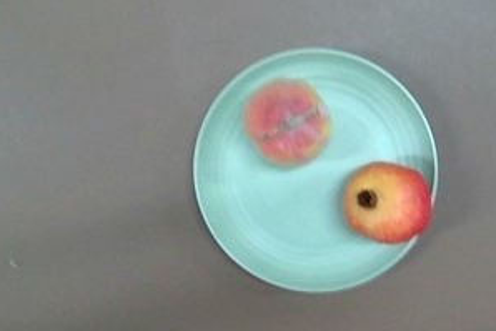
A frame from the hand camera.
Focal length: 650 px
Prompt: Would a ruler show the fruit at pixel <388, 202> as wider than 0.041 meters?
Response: Yes

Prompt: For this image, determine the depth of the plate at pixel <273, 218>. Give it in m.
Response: 0.616

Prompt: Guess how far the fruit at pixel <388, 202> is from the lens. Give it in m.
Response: 0.545

